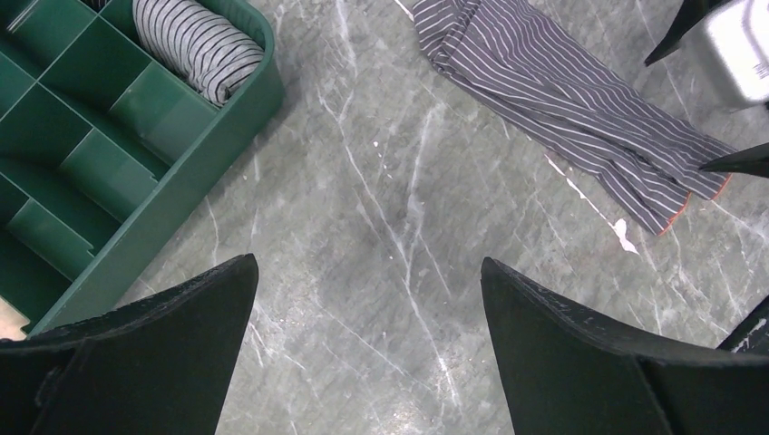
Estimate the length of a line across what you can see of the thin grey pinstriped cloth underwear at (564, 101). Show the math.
Actual size: about 8.9 cm
Edges: (537, 140), (595, 58)
Size in pixels = sqrt((595 - 537)^2 + (140 - 58)^2) = 100 px
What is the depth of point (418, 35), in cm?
33.3
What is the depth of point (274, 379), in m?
0.312
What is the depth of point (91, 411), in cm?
6.6
